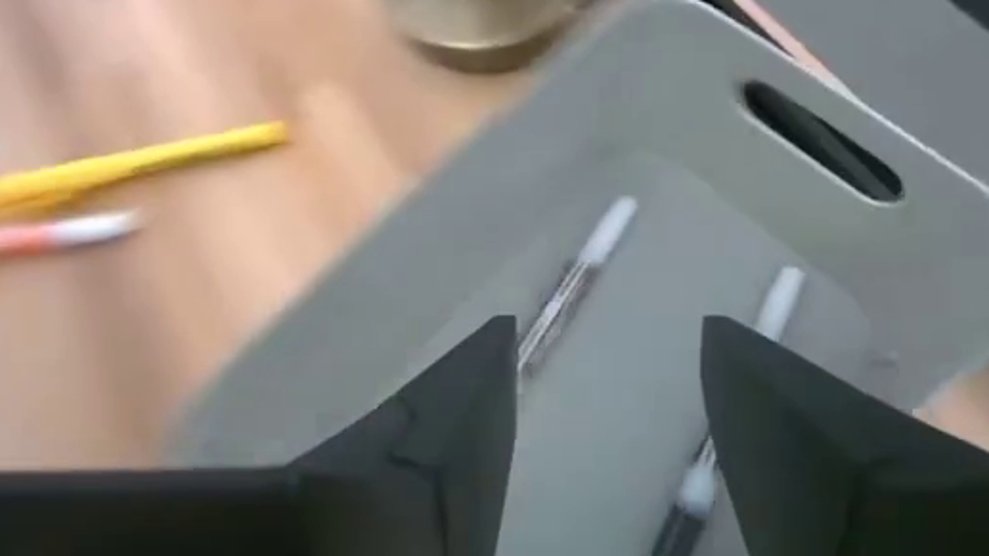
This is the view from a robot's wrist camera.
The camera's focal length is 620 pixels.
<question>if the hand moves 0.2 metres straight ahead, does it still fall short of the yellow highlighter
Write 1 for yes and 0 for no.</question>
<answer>0</answer>
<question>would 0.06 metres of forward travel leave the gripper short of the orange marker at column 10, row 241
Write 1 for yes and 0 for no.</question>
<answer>1</answer>
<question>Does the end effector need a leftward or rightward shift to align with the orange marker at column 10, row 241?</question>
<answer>left</answer>
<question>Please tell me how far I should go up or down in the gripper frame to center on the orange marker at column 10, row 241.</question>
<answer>down by 0.035 metres</answer>
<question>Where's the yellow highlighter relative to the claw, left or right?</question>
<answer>left</answer>
